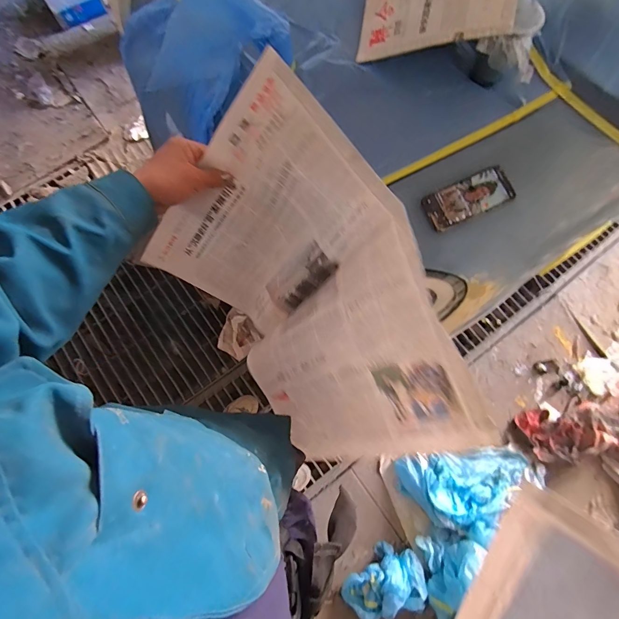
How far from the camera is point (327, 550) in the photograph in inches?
13.07

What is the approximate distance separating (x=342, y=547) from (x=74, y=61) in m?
2.52

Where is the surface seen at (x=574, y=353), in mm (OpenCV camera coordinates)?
(1186, 195, 1579)

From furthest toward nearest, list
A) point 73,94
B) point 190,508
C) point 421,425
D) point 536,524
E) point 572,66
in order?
point 73,94
point 572,66
point 421,425
point 536,524
point 190,508

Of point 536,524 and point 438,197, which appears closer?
point 536,524

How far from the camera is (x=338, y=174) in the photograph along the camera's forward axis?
16.85 inches

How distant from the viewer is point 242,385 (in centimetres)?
150.2

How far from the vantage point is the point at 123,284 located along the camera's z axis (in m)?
1.58

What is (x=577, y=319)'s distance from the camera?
160.0 cm

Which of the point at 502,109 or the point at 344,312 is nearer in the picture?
the point at 344,312

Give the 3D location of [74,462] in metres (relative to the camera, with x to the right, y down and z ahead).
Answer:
(-0.120, 0.078, 0.180)

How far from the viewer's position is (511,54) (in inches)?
24.18

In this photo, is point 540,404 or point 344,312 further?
point 540,404

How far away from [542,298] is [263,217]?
1.54m

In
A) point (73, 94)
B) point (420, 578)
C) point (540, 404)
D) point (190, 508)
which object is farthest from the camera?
point (73, 94)

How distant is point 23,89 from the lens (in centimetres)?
185.4

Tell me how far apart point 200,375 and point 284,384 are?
1.02 metres

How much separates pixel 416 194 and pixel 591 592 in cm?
59.5

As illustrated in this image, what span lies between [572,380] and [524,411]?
0.932 feet

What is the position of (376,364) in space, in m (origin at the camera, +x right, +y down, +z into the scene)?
(0.082, 0.067, 0.430)

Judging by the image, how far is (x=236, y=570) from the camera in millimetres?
224

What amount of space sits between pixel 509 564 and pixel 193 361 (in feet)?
4.43

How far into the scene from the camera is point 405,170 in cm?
67.9
